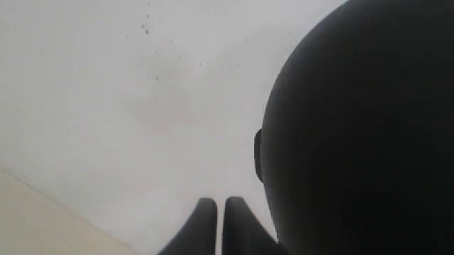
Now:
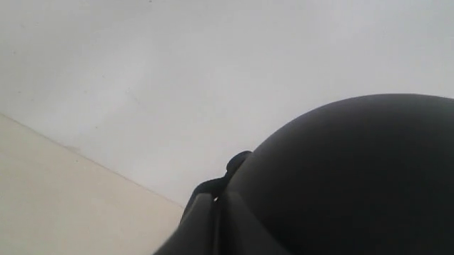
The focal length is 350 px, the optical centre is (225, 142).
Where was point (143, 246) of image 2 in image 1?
out of view
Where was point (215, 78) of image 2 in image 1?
[243, 182]
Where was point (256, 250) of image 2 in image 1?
on the gripper
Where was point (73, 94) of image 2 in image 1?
[138, 206]
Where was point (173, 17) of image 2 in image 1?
[209, 140]
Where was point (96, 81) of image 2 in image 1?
[155, 193]
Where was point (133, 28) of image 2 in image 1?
[182, 151]
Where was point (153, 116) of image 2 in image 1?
hidden
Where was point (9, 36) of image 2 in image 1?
[100, 165]
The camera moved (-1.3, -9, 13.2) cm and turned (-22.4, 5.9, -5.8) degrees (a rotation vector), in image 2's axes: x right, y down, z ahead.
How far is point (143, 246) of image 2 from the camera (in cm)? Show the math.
Match in image 1: out of view, so can't triangulate
Depth by eye: about 63.5 cm
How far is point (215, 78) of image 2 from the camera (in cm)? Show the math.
Match in image 1: (243, 182)
Lens distortion: small
Corrected for the turn = (243, 182) rotated by (22.4, -5.9, 5.8) degrees = (209, 42)
Disparity in y = 42 - 78 = -36 px
Pixels from centre = 42 - 142 = -100 px
Depth = (focal length * move down - pixels from centre * move ahead) / disparity = (350 * (-9) - (-100) * 13.2) / (-36) = (-3150 - (-1320)) / (-36) = -1830 / (-36) = 50.8 cm
